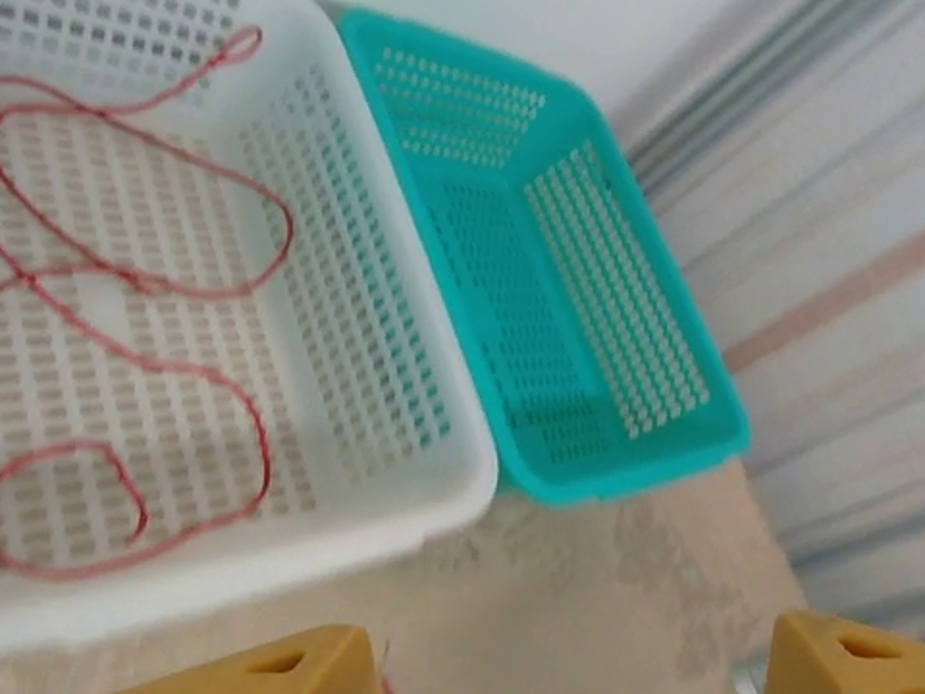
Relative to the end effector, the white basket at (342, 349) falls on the left.
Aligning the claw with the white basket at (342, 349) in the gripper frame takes 12.8 centimeters left and 10.5 centimeters down.
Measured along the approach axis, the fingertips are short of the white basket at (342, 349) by 32.4 centimeters.
